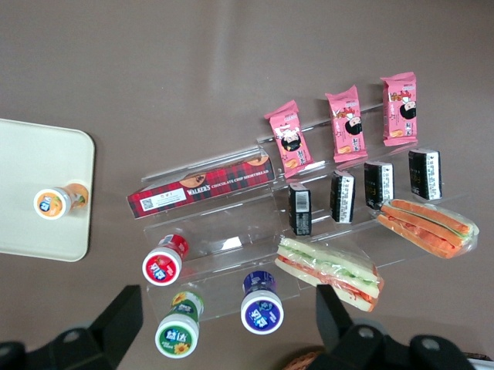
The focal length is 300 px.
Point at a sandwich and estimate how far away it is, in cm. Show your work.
Position in the image: (353, 277)
Edges: (279, 244), (379, 292)
Size in the image = sqrt((379 - 279)**2 + (292 - 244)**2) = 111 px
Actual size ~ 14.6 cm
Distance = focal length * actual size / size in the image = 300 * 14.6 / 111 = 39.5 cm
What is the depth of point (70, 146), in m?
0.571
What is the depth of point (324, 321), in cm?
12.1
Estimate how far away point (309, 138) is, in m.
0.573
